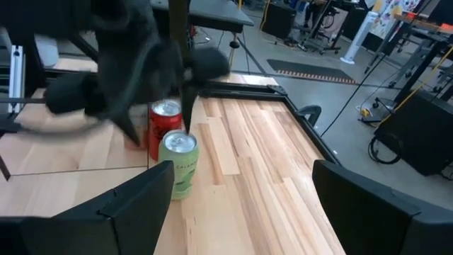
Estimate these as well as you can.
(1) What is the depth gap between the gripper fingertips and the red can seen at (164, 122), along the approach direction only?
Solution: Roughly 299 millimetres ahead of the tips.
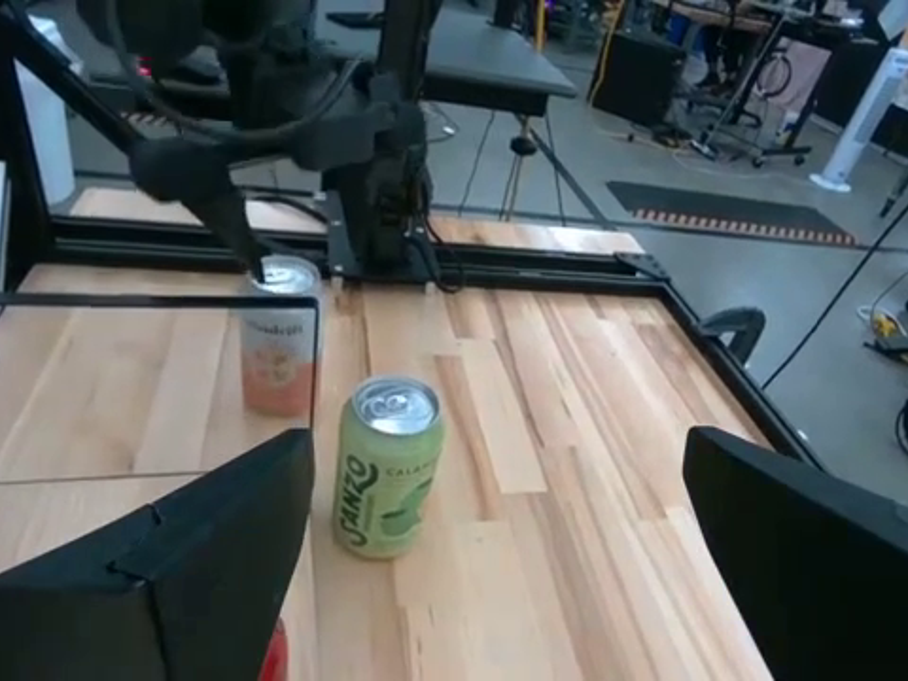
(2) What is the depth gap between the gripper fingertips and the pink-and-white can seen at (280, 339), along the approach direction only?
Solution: Roughly 332 millimetres ahead of the tips.
